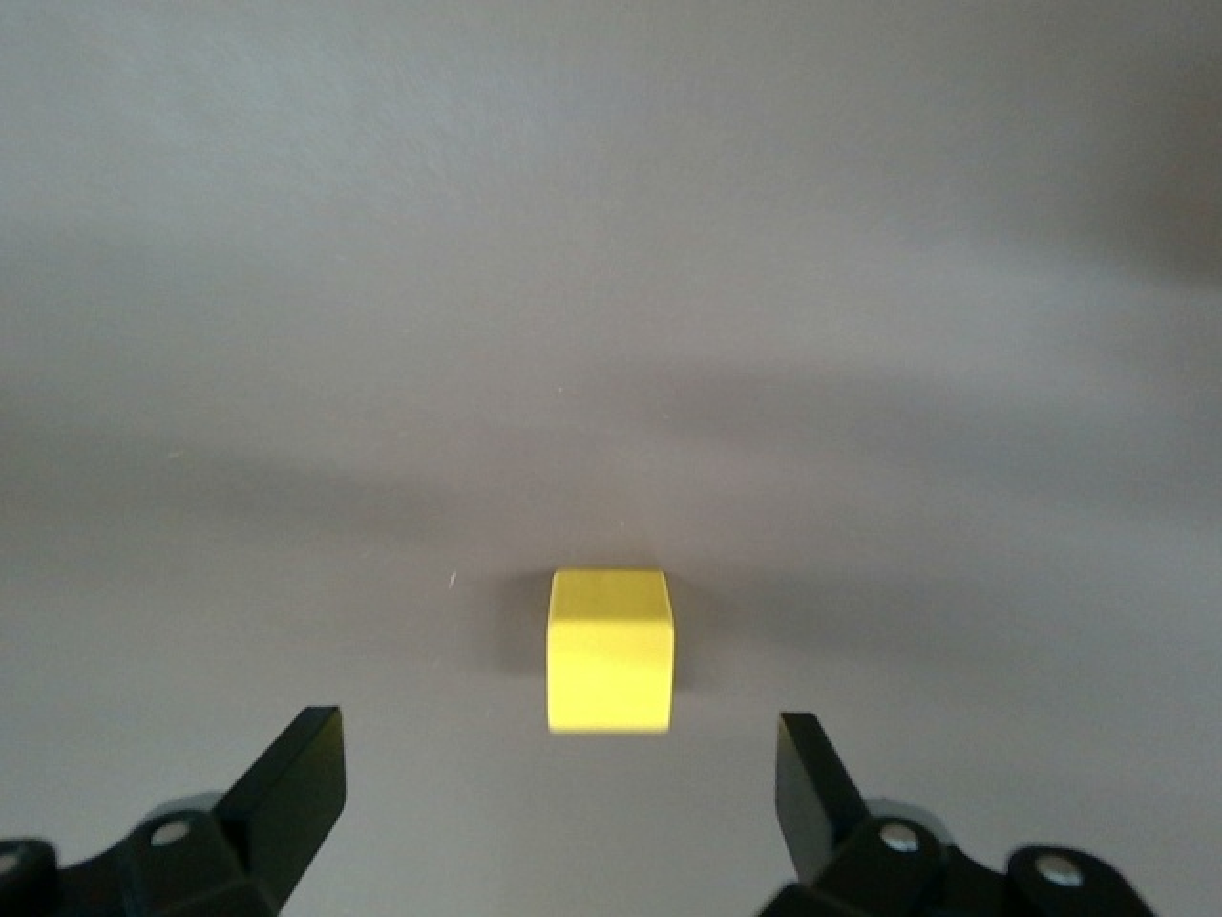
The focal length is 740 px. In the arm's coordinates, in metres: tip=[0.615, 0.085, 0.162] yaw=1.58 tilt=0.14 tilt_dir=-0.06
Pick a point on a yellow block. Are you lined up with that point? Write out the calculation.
Yellow block: pixel (608, 621)
Spot straight below the gripper: (590, 501)
Error right in the picture ~ 0.008 m
Error up in the picture ~ -0.034 m
Picture right, in the arm's axes = (cos(yaw), sin(yaw)) = (cos(1.58), sin(1.58)) = (-0.009, 1.000)
Picture up, in the arm's axes = (-sin(yaw), cos(yaw)) = (-1.000, -0.009)
Move = error right * picture right + error up * picture up = 0.008 * (-0.009, 1.000) + (-0.034) * (-1.000, -0.009) = (0.034, 0.008) m
Goal = tip + move = (0.615, 0.085) + (0.034, 0.008) = (0.649, 0.093) m
Length of the move = sqrt(0.034**2 + 0.008**2) = 0.035 m
Lined up (within 0.02 m)? 0.035 >= 0.02, so no
